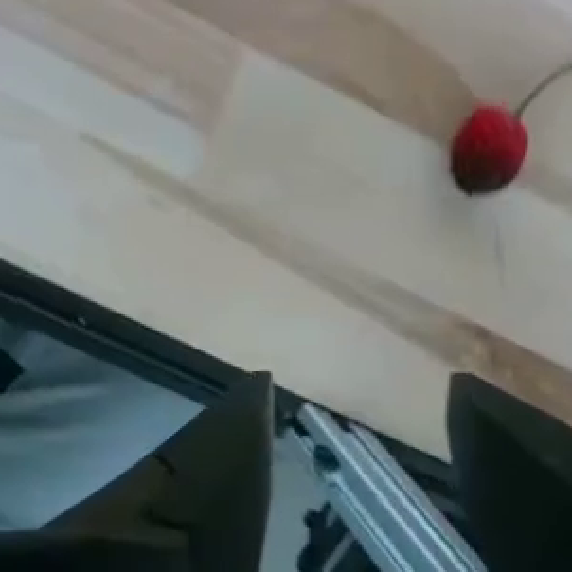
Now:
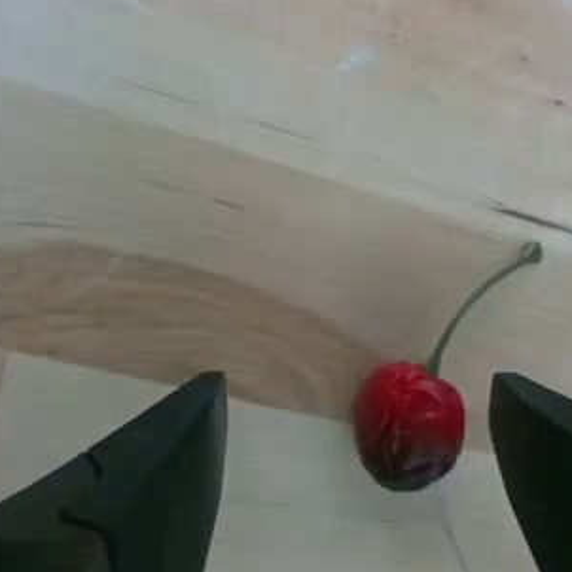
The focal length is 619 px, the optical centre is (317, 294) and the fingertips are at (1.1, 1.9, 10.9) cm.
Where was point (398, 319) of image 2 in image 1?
[502, 75]
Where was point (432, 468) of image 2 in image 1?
[496, 176]
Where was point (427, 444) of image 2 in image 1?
[495, 162]
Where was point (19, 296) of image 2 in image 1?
[259, 8]
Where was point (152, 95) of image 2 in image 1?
out of view
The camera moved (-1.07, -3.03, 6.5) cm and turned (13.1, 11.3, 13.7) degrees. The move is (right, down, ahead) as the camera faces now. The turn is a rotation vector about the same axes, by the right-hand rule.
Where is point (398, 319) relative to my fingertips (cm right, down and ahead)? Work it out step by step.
Match in image 1: (502, 75)
Lens distortion: small
Corrected for the turn = (502, 75) rotated by (-13.1, -11.3, -13.7) degrees = (333, 208)
Shift in y = 208 − 319 = -111 px
Pixels from centre = 208 − 294 = -86 px
Depth = (focal length × move down − pixels from centre × move ahead) ÷ shift = (619 × (-3.03) − (-86) × 6.5) ÷ (-111) = (-1875.57 − (-559)) ÷ (-111) = -1316.57 ÷ (-111) = 11.9 cm
Right of the camera = (x − centre x) × depth ÷ focal length = (398 − 317) × 11.9 ÷ 619 = 1.6 cm
Down from the camera = (y − centre y) × depth ÷ focal length = (319 − 294) × 11.9 ÷ 619 = 0.5 cm
From the fingertips = (right, down, depth) − fingertips = (1.6, 0.5, 11.9) − (1.1, 1.9, 10.9) = (0.5, -1.4, 1.0) cm
Would closing now pinch that exact spot? maybe
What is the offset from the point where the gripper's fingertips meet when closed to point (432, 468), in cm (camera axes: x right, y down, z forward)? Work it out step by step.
Match in image 1: (496, 176)
Lens distortion: small
Corrected for the turn = (496, 176) rotated by (-13.1, -11.3, -13.7) degrees = (353, 297)
Shift in y = 297 − 468 = -171 px
Pixels from centre = 297 − 294 = 3 px
Depth = (focal length × move down − pixels from centre × move ahead) ÷ shift = (619 × (-3.03) − 3 × 6.5) ÷ (-171) = (-1875.57 − 19.5) ÷ (-171) = -1895.07 ÷ (-171) = 11.1 cm
Right of the camera = (x − centre x) × depth ÷ focal length = (432 − 317) × 11.1 ÷ 619 = 2.1 cm
Down from the camera = (y − centre y) × depth ÷ focal length = (468 − 294) × 11.1 ÷ 619 = 3.1 cm
From the fingertips = (right, down, depth) − fingertips = (2.1, 3.1, 11.1) − (1.1, 1.9, 10.9) = (1.0, 1.2, 0.2) cm
Would closing now pinch that exact spot? maybe
